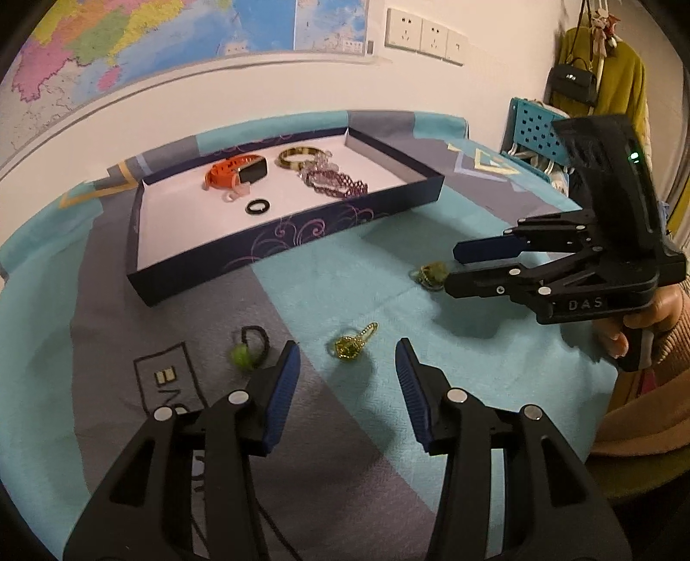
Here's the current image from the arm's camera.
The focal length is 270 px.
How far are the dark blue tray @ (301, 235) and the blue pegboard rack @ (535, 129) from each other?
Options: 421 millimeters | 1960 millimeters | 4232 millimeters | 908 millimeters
908 millimeters

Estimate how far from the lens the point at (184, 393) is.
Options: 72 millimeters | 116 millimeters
116 millimeters

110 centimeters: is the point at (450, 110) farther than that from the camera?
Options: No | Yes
No

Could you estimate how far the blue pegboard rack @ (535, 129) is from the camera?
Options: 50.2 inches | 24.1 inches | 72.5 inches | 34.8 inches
24.1 inches

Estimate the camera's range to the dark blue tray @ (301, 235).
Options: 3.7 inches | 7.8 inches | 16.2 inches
7.8 inches

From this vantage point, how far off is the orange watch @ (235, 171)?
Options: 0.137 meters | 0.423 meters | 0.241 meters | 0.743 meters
0.241 meters

